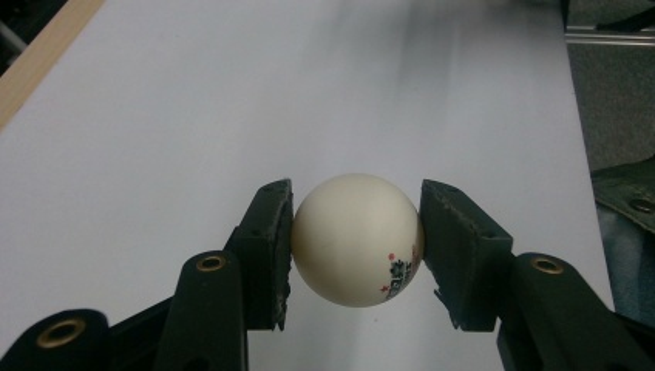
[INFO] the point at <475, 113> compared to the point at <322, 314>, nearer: point at <322, 314>
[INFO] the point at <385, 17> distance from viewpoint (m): 0.333
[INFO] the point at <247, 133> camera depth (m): 0.287
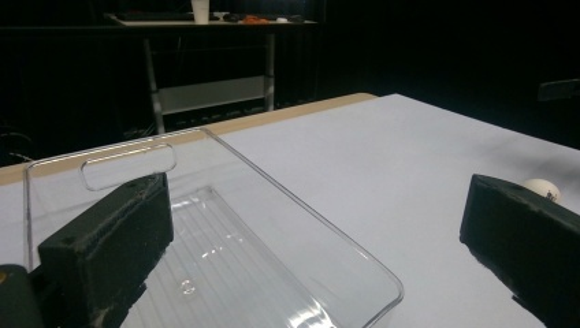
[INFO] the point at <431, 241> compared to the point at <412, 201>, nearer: point at <431, 241>
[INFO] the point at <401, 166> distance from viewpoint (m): 0.436
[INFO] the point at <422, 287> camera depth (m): 0.254
